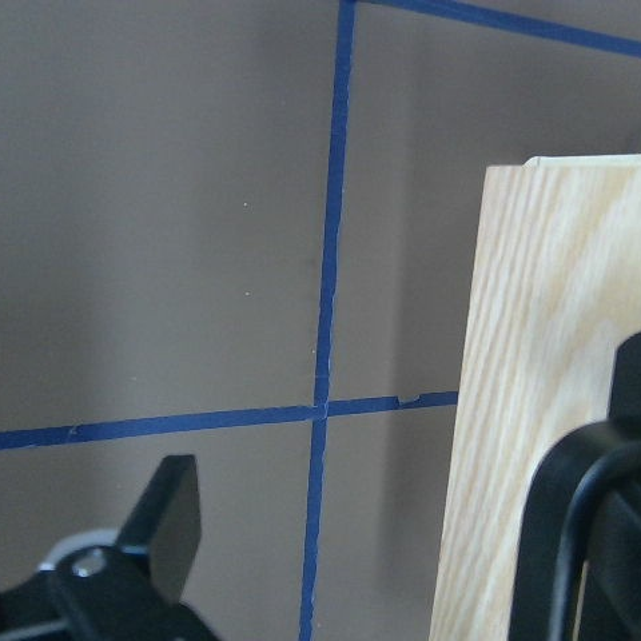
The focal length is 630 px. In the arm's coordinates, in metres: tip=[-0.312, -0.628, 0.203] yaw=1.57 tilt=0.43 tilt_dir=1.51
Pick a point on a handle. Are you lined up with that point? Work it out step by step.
Handle: pixel (574, 522)
Where the gripper would land: (214, 314)
Offset right in the image: about 0.026 m
Offset up in the image: about 0.000 m
Image right, in the arm's axes = (cos(yaw), sin(yaw)) = (cos(1.57), sin(1.57)) = (0.001, 1.000)
Image up, in the arm's axes = (-sin(yaw), cos(yaw)) = (-1.000, 0.001)
Move = offset right * image right + offset up * image up = 0.026 * (0.001, 1.000) + 0.000 * (-1.000, 0.001) = (0.000, 0.026) m
Goal = tip + move = (-0.312, -0.628) + (0.000, 0.026) = (-0.312, -0.602) m
Distance to move = sqrt(0.000^2 + 0.026^2) = 0.026 m
Lined up (within 0.02 m)? 0.026 >= 0.02, so no
